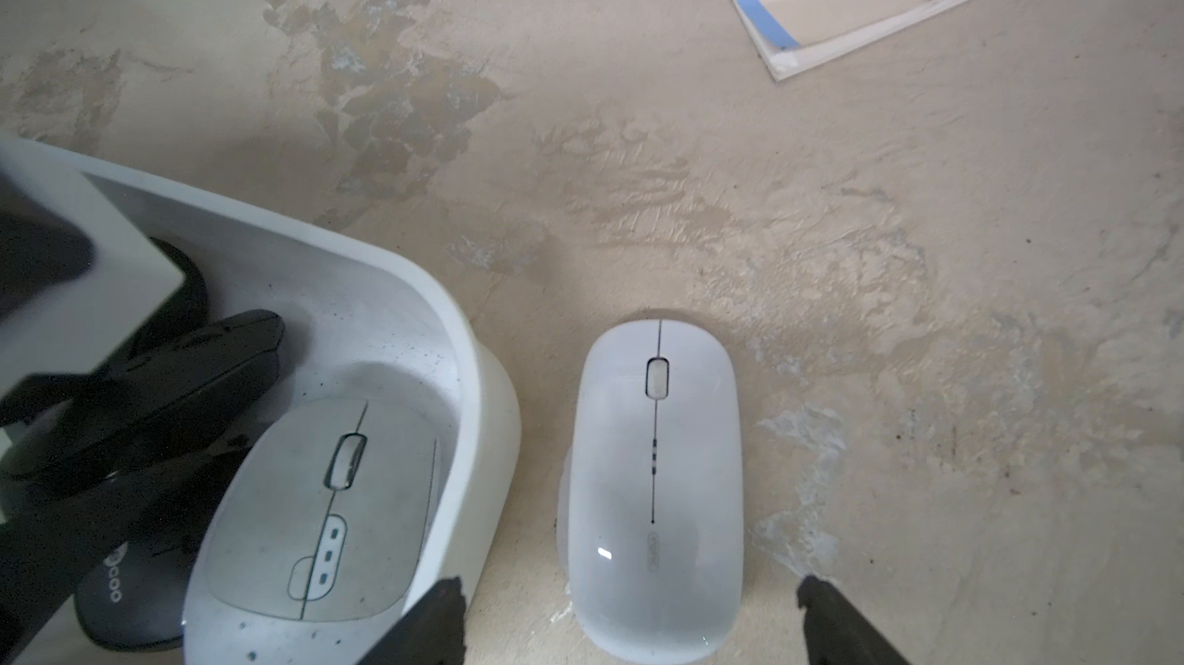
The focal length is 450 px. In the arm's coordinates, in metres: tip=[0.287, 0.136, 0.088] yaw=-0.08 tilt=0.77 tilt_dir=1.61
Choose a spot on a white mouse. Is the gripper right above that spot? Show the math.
White mouse: pixel (658, 485)
Going straight down, the gripper lands at: (651, 577)
Gap right in the picture ≈ 0.003 m
Gap up in the picture ≈ 0.025 m
Picture right, in the arm's axes = (cos(yaw), sin(yaw)) = (cos(-0.08), sin(-0.08)) = (0.997, -0.080)
Picture up, in the arm's axes = (-sin(yaw), cos(yaw)) = (0.080, 0.997)
Move = gap right × picture right + gap up × picture up = 0.003 × (0.997, -0.080) + 0.025 × (0.080, 0.997) = (0.005, 0.025) m
Target = tip + move = (0.287, 0.136) + (0.005, 0.025) = (0.292, 0.161) m
Distance to move = √(0.005² + 0.025²) = 0.025 m
Lined up (within 0.02 m)? 0.025 ≥ 0.02, so no
